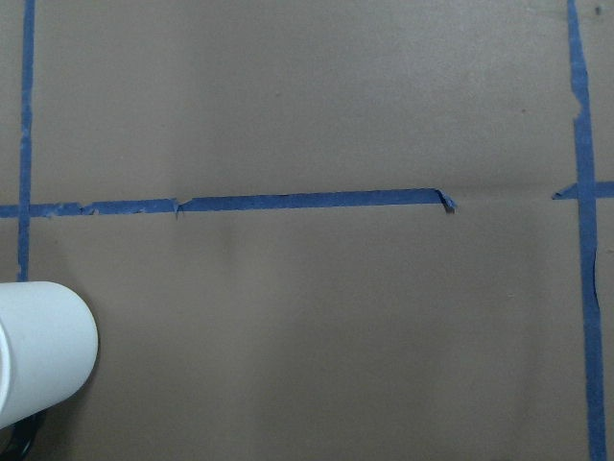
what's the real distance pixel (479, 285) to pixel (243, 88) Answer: 20.8 centimetres.
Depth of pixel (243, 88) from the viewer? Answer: 31.5 centimetres.
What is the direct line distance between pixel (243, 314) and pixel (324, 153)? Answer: 12.4 centimetres.
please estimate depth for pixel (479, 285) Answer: 28.0 centimetres.
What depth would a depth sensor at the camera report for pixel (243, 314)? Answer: 30.5 centimetres.
